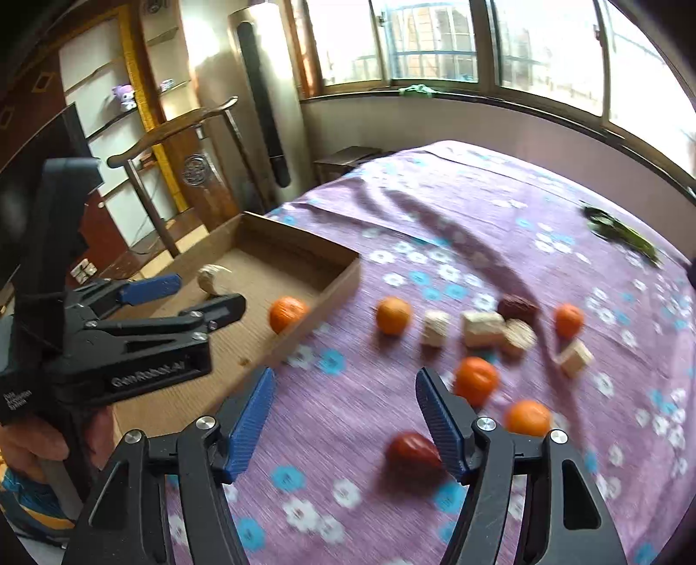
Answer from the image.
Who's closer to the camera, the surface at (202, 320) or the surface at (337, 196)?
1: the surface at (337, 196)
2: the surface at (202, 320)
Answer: 2
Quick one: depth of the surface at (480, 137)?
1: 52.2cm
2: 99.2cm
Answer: 2
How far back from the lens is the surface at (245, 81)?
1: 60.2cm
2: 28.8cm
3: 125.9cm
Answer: 3
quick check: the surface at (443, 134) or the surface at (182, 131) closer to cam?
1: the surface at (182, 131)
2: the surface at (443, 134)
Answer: 1
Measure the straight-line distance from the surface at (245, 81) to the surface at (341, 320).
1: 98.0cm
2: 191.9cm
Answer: 2
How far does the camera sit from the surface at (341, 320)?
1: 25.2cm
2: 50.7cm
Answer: 1
